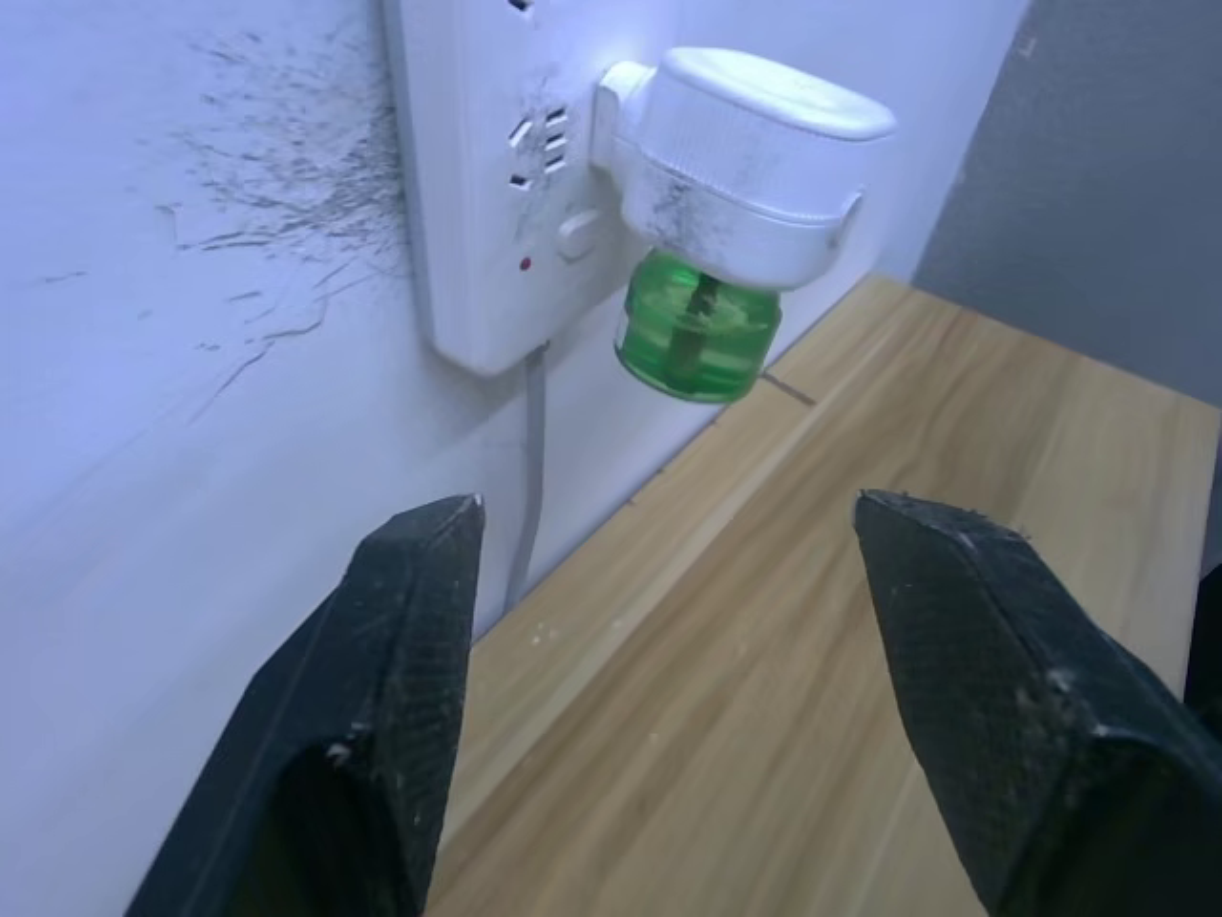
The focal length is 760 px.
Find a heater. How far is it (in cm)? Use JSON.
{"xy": [753, 151], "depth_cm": 15.3}
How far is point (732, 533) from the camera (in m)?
0.416
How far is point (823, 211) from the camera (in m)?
0.160
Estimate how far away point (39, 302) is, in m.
0.122
